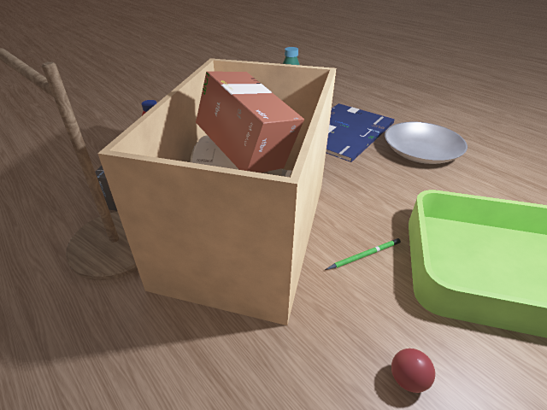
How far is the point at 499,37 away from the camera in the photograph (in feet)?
4.79

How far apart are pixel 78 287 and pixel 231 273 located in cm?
23.8

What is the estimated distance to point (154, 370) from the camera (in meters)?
0.40

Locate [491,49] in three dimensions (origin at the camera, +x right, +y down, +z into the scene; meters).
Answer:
(0.780, -0.557, 1.330)

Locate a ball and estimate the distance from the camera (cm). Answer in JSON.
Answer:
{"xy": [413, 370], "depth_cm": 37.2}

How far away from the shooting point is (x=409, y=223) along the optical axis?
591 mm

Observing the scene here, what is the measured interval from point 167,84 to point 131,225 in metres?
0.78

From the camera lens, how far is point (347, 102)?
3.197ft

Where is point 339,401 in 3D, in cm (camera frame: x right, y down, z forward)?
(6.9, 20.9, 38.3)

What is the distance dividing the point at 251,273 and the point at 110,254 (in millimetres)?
243

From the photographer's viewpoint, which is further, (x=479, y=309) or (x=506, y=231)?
(x=506, y=231)

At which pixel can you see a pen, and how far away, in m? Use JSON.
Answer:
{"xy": [364, 254], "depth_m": 0.538}

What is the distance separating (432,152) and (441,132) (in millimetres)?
63

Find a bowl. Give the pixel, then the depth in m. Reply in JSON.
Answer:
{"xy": [425, 143], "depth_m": 0.800}

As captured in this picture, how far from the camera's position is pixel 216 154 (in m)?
0.49

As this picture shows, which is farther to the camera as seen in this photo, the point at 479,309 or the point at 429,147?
the point at 429,147

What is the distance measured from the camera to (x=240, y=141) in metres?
0.41

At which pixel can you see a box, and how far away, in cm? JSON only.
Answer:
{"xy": [247, 121], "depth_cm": 39.6}

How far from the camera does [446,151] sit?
2.519ft

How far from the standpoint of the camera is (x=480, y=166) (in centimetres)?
73.9
